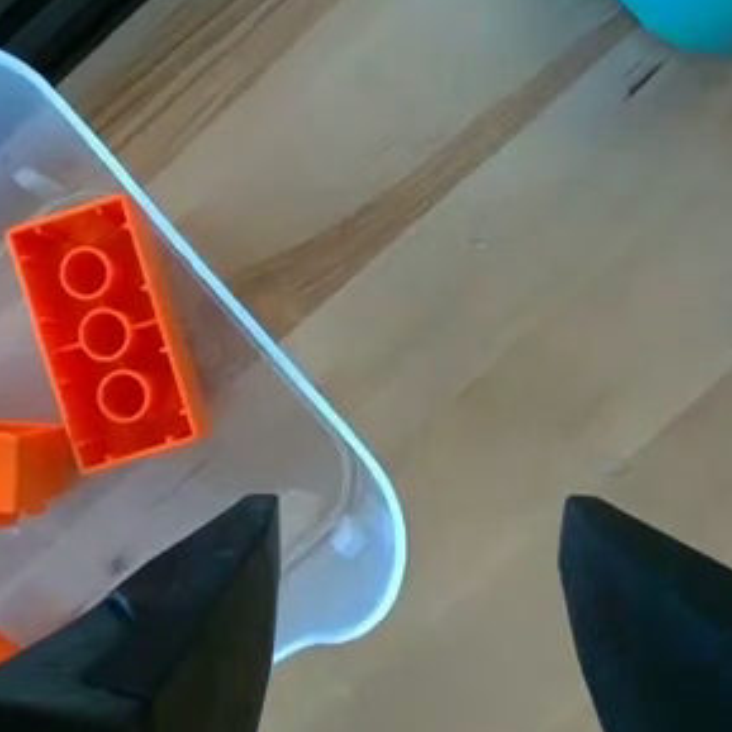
Question: Am I right that the orange rectangular plastic brick seen at 115,353 is wider than 9 cm?
Answer: no

Question: Whats the length of the orange rectangular plastic brick seen at 115,353
No need to be exact.
Answer: I make the orange rectangular plastic brick seen at 115,353 about 6 cm.

Question: For this image, determine the depth of the orange rectangular plastic brick seen at 115,353. No need to be exact.
Answer: Roughly 21 cm from the viewpoint.

